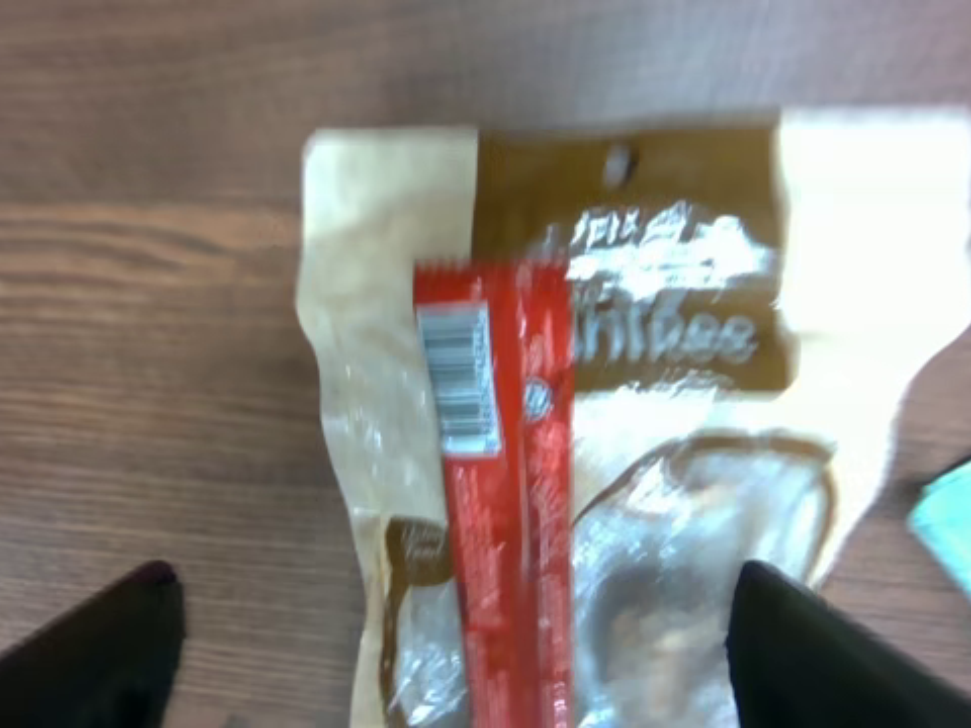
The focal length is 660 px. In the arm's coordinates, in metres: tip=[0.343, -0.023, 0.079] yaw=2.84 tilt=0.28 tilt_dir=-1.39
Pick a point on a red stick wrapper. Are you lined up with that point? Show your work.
Red stick wrapper: pixel (516, 528)
Where the gripper would land: (474, 471)
Gap right in the picture ≈ 0.009 m
Gap up in the picture ≈ -0.012 m
Picture right, in the arm's axes = (cos(yaw), sin(yaw)) = (cos(2.84), sin(2.84)) = (-0.955, 0.297)
Picture up, in the arm's axes = (-sin(yaw), cos(yaw)) = (-0.297, -0.955)
Move = gap right * picture right + gap up * picture up = 0.009 * (-0.955, 0.297) + (-0.012) * (-0.297, -0.955) = (-0.005, 0.014) m
Goal = tip + move = (0.343, -0.023) + (-0.005, 0.014) = (0.338, -0.009) m
Distance to move = sqrt((-0.005)^2 + 0.014^2) = 0.015 m
Lined up (within 0.02 m)? 0.015 < 0.02, so yes
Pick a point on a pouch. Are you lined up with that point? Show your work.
Pouch: pixel (850, 243)
Where the gripper would land: (474, 471)
Gap right in the picture ≈ 0.079 m
Gap up in the picture ≈ 0.051 m
Picture right, in the arm's axes = (cos(yaw), sin(yaw)) = (cos(2.84), sin(2.84)) = (-0.955, 0.297)
Picture up, in the arm's axes = (-sin(yaw), cos(yaw)) = (-0.297, -0.955)
Move = gap right * picture right + gap up * picture up = 0.079 * (-0.955, 0.297) + 0.051 * (-0.297, -0.955) = (-0.091, -0.025) m
Goal = tip + move = (0.343, -0.023) + (-0.091, -0.025) = (0.252, -0.048) m
Distance to move = sqrt((-0.091)^2 + (-0.025)^2) = 0.094 m
Lined up (within 0.02 m)? 0.094 >= 0.02, so no
